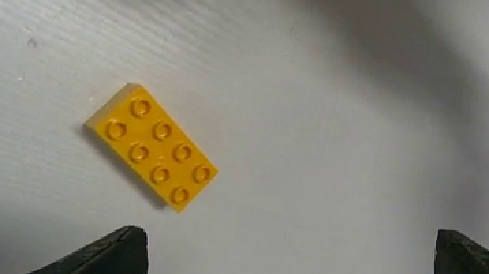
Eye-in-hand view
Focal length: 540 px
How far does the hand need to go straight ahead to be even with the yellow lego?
Approximately 10.4 cm.
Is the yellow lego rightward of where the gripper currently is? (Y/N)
N
